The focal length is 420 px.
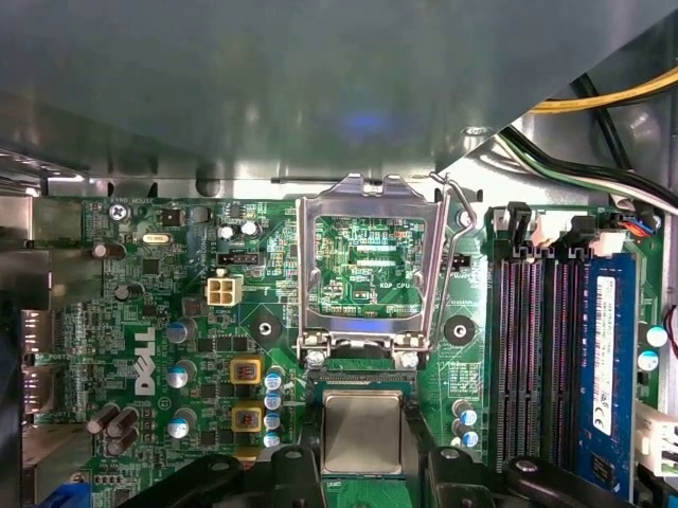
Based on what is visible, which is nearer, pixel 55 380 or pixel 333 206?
pixel 333 206

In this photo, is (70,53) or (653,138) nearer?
(70,53)

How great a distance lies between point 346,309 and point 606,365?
0.303 feet

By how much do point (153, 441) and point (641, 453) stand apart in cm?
18.1

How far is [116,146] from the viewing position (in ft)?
0.373

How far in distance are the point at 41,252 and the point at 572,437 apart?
0.197m

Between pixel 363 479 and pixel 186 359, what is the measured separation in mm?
82

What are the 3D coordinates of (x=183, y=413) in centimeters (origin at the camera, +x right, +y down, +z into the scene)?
(-6.0, 5.9, 16.0)

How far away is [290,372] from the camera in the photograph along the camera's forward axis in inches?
6.37

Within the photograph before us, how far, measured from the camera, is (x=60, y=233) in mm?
146

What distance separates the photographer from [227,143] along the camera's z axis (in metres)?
0.109

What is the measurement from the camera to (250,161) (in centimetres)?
13.0

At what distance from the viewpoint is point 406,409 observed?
15.0 centimetres

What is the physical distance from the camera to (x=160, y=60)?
0.198 ft

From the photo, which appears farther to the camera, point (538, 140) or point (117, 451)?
point (538, 140)

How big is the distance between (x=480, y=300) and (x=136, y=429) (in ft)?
0.469

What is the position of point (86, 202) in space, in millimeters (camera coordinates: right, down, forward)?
(-97, -22, 158)

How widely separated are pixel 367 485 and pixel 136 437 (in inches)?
3.61

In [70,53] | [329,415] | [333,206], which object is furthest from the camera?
[329,415]

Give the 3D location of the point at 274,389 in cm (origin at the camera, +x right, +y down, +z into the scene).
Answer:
(-2.4, 5.0, 15.8)

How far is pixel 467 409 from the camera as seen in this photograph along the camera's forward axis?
158mm

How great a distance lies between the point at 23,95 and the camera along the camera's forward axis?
0.246 ft

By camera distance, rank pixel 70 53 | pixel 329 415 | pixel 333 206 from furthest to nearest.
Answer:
1. pixel 329 415
2. pixel 333 206
3. pixel 70 53
